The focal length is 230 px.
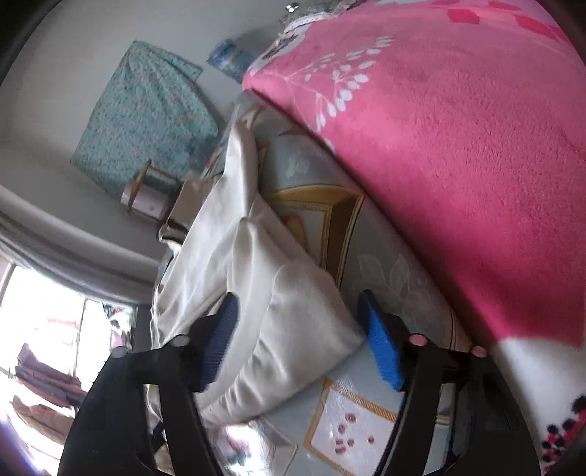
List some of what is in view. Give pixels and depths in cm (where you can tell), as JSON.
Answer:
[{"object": "pink floral blanket", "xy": [458, 147], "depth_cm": 8.7}, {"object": "small wooden stool", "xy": [147, 194], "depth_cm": 154.6}, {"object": "turquoise patterned cloth", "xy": [143, 114], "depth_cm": 127.0}, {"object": "window", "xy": [44, 322]}]

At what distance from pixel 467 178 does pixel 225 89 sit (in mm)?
1903

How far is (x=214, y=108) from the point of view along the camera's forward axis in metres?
1.494

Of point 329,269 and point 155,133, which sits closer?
point 329,269

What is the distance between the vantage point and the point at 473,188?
8.2 centimetres

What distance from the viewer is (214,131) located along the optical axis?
5.241 feet

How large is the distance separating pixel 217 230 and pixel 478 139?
28.6cm

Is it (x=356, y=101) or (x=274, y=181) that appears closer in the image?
(x=356, y=101)

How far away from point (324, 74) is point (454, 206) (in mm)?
221

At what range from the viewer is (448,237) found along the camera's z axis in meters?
0.099

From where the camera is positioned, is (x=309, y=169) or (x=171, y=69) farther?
(x=171, y=69)

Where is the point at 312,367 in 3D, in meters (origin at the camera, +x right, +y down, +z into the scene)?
(0.007, 0.069, 0.109)

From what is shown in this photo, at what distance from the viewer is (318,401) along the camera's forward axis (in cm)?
11.2

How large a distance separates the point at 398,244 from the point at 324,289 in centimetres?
5.5

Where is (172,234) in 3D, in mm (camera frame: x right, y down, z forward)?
(-243, -13, 385)

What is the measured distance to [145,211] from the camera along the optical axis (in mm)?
1522

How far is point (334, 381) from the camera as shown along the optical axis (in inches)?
4.35

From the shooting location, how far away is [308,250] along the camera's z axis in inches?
6.26
